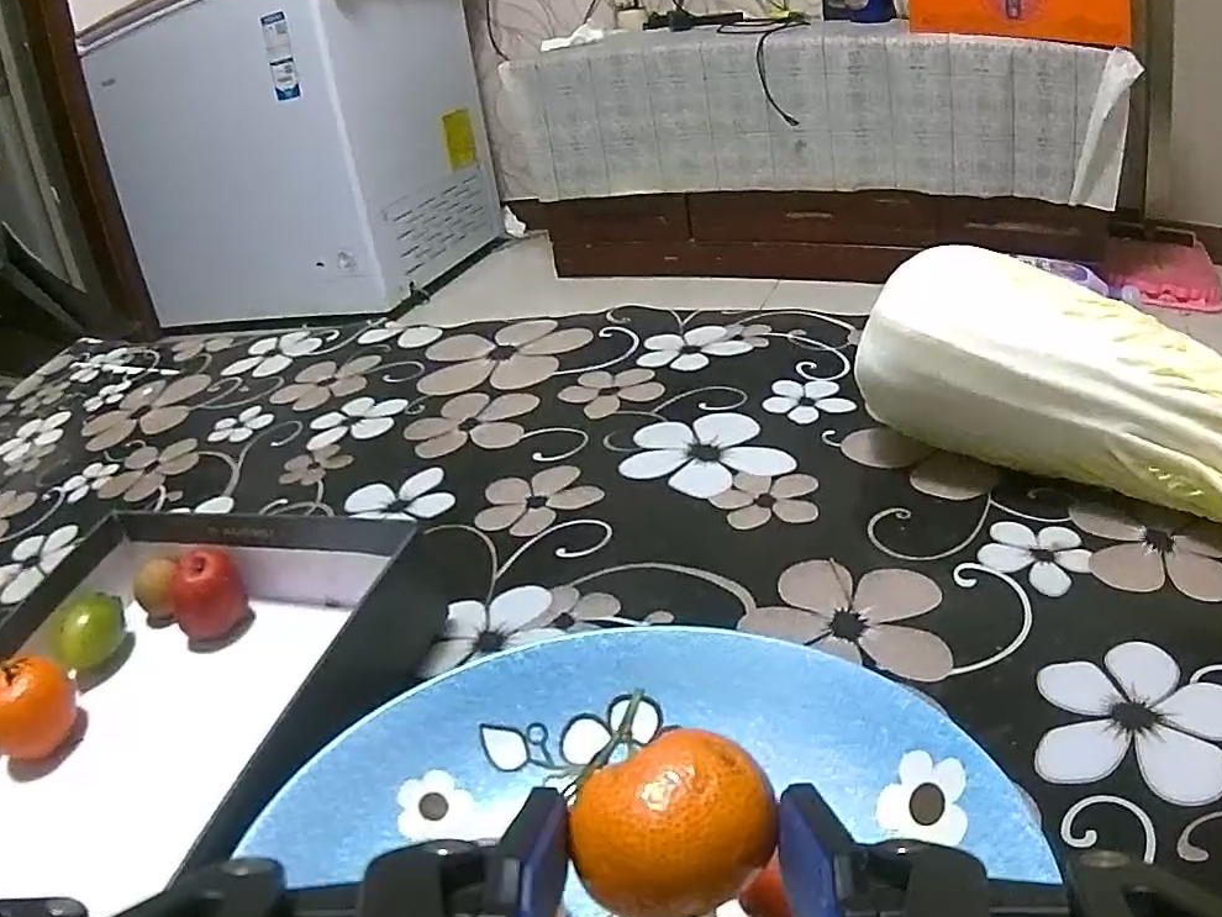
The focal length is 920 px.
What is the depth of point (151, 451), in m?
0.505
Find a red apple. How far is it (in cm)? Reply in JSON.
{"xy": [207, 591], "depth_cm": 32.6}
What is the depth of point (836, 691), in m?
0.243
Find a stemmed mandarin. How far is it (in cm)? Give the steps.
Position in the image: (673, 822)
Edge pixels: (581, 881), (766, 779)
Apparent size = √((766 - 581)² + (881 - 779)²) = 211 px
True size ≈ 3.3 cm
Depth = focal length · true size / apparent size = 920 · 3.3 / 211 = 14.4 cm
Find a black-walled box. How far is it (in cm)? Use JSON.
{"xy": [395, 595], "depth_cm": 29.9}
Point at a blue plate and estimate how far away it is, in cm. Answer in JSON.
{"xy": [358, 781], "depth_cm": 24.4}
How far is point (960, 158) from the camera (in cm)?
149.0
